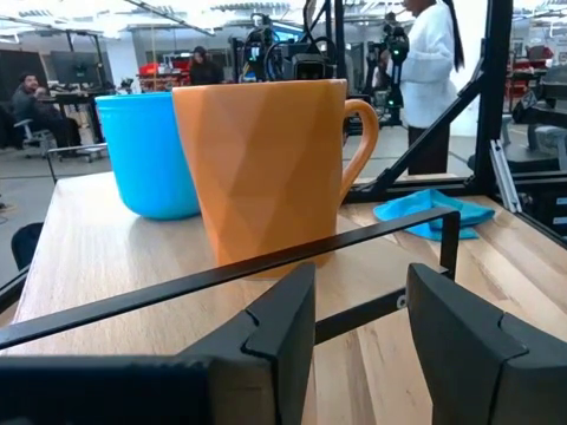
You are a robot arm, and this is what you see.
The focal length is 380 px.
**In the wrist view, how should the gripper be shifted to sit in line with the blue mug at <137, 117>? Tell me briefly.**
Adjust 14.9 centimetres left and 2.9 centimetres up.

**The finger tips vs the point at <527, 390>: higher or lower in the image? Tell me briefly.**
The finger tips are higher in the image.

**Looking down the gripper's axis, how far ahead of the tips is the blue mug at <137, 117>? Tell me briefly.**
About 17.9 centimetres along the axis.

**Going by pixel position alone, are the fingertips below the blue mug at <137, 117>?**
Yes.

